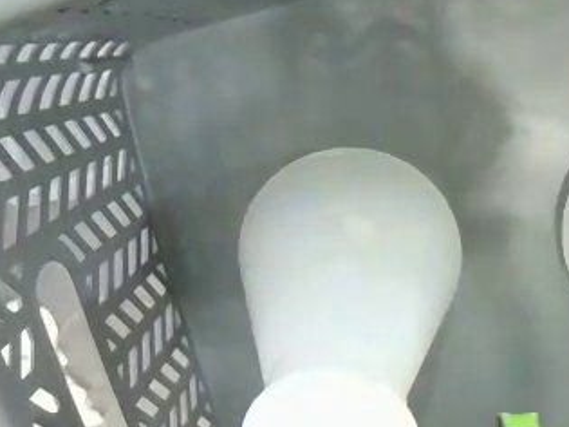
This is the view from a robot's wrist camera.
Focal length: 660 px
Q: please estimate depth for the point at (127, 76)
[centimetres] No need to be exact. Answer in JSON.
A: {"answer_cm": 25}
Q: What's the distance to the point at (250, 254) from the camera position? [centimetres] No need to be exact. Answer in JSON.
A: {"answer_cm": 23}
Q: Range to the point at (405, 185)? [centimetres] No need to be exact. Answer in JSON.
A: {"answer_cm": 23}
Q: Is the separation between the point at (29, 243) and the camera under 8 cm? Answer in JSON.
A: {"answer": false}
